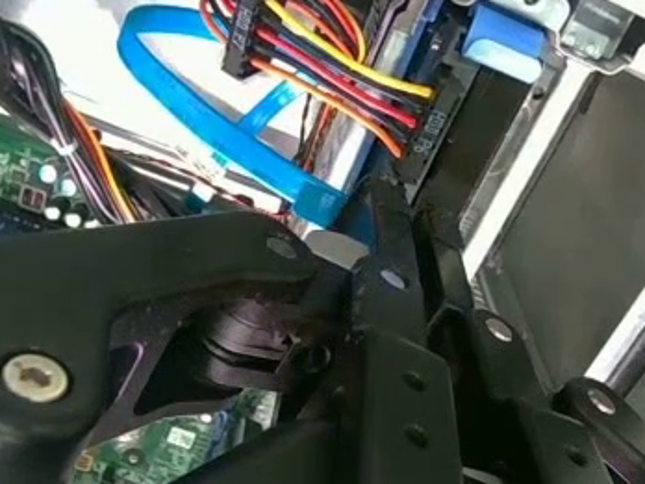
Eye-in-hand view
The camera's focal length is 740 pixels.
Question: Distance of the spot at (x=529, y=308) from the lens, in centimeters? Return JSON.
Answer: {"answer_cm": 28.3}

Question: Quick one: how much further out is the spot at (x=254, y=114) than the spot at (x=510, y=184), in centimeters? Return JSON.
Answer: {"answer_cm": 8.3}

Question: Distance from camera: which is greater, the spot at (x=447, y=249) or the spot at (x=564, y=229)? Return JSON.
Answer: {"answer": "spot at (x=564, y=229)"}

